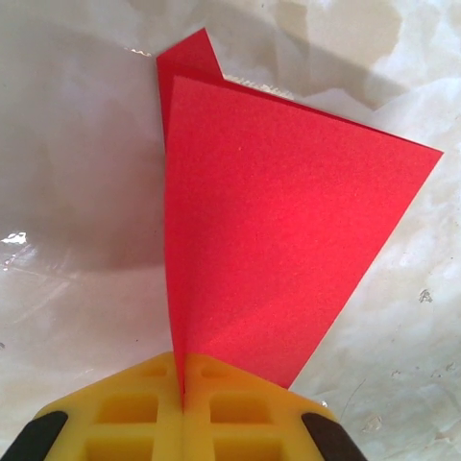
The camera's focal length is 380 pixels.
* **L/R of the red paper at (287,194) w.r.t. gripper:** right
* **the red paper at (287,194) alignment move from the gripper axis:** right: 3.0 cm / up: 3.3 cm
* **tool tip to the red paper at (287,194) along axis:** 3.7 cm
